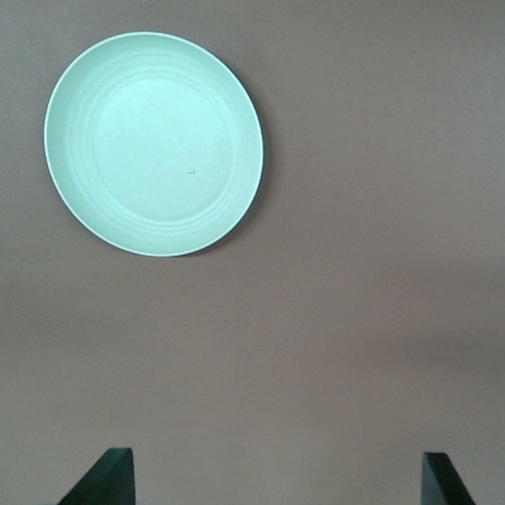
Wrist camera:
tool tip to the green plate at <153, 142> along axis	38.4 centimetres.
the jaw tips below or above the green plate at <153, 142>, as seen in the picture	Below.
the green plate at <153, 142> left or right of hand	Left.
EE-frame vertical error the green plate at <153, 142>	Up 16.8 centimetres.
